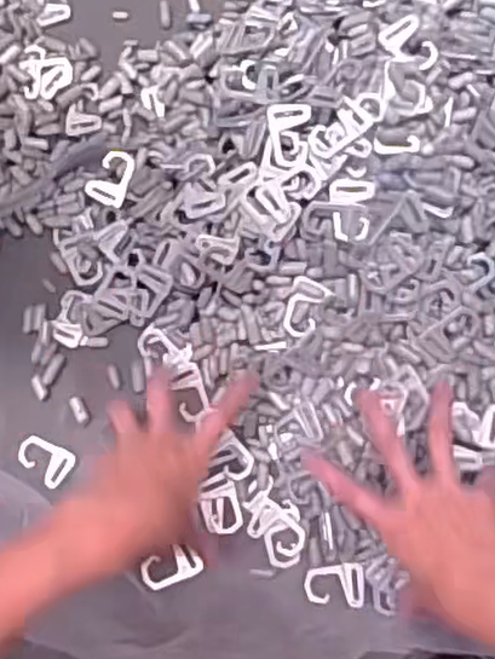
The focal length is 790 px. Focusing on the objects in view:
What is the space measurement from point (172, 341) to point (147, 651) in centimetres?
21.1

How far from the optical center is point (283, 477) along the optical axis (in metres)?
0.586

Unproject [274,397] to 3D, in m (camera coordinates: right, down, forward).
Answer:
(0.019, 0.048, 0.578)

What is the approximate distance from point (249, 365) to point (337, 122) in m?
0.185

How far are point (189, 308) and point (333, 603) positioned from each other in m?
0.232

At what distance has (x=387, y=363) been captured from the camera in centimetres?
56.2

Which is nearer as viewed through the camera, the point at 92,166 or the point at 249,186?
the point at 249,186

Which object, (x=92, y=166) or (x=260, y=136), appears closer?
(x=260, y=136)

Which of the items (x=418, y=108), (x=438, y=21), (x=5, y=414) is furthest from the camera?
(x=5, y=414)

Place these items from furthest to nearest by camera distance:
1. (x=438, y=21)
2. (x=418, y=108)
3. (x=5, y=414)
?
(x=5, y=414)
(x=438, y=21)
(x=418, y=108)

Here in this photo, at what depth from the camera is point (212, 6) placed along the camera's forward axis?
598 mm

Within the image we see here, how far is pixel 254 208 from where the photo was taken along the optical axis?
1.742ft

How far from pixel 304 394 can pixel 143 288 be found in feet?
0.467

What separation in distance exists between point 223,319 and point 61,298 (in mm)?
129

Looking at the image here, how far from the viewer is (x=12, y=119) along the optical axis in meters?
0.599

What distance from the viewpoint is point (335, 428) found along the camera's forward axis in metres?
0.571

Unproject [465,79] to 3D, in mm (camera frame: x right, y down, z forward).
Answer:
(150, -173, 533)

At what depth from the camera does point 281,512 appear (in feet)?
1.917

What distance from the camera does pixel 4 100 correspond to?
1.961 feet

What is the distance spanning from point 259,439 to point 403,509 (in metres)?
0.127

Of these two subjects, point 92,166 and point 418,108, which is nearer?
point 418,108

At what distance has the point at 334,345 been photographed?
0.565 metres

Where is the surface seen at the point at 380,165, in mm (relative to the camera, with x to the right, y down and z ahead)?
(89, -110, 519)
